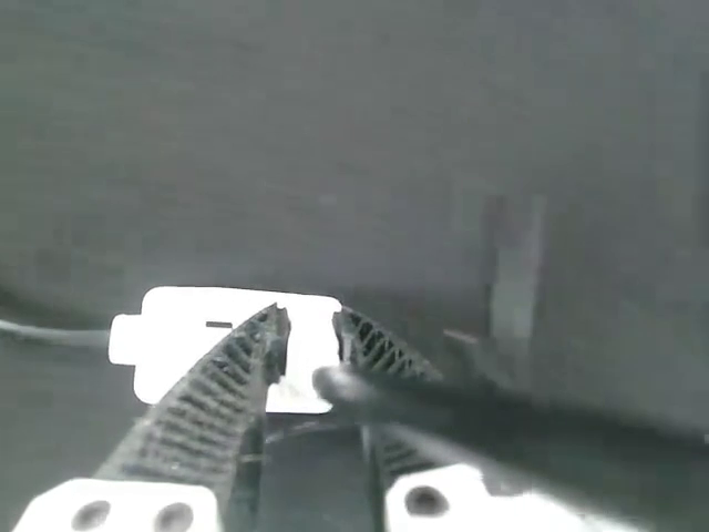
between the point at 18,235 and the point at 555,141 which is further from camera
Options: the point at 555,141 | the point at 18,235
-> the point at 555,141
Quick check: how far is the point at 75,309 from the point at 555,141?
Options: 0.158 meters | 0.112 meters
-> 0.158 meters
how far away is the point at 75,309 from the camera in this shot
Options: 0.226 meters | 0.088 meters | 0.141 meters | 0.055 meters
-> 0.141 meters
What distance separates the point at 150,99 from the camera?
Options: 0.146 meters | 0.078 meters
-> 0.146 meters
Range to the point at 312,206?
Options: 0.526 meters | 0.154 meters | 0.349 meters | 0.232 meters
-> 0.154 meters
